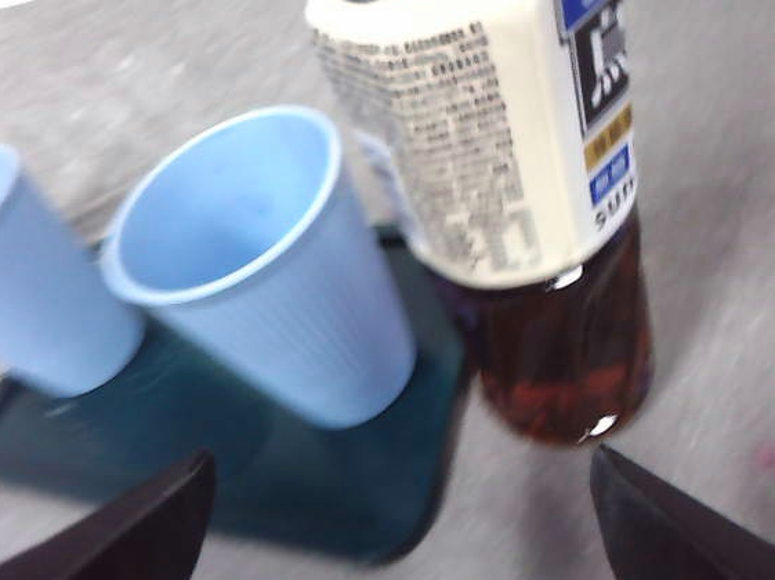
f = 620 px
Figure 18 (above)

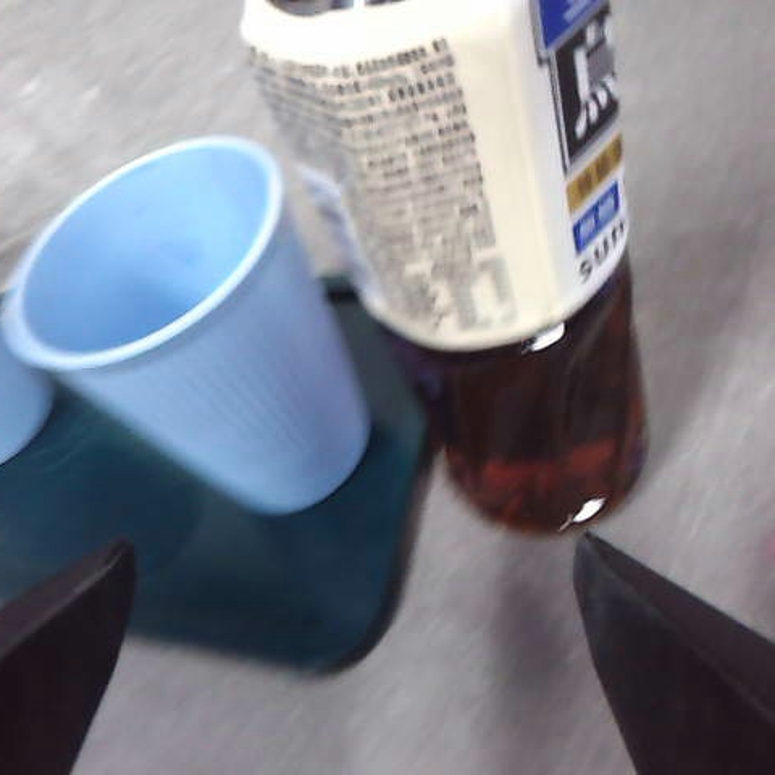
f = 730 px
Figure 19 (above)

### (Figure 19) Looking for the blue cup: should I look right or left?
left

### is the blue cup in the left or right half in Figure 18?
left

